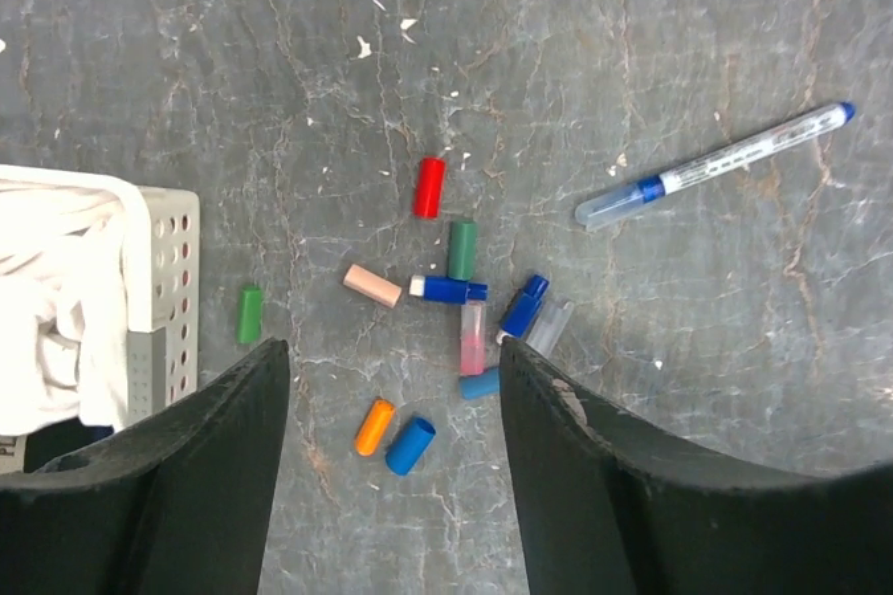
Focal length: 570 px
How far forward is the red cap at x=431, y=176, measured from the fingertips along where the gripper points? Around 146 millimetres
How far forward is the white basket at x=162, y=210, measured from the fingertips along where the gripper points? Around 115 millimetres
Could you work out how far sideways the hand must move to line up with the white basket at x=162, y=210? 109 millimetres to the left
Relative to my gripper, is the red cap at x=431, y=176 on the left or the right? Right
